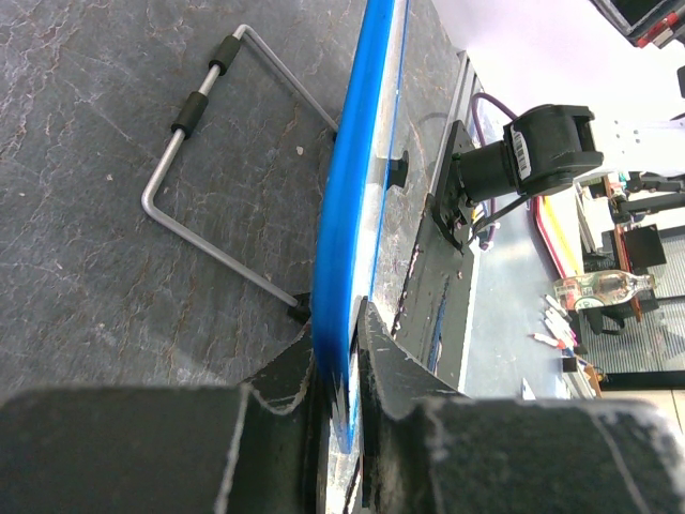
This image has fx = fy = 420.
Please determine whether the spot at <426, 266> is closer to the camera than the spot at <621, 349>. yes
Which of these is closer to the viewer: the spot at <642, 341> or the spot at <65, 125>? the spot at <65, 125>
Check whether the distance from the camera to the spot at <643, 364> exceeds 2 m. yes
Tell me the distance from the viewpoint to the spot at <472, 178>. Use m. approximately 0.49 m
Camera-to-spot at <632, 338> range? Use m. approximately 3.21 m
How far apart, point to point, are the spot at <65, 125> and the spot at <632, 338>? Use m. approximately 3.87 m
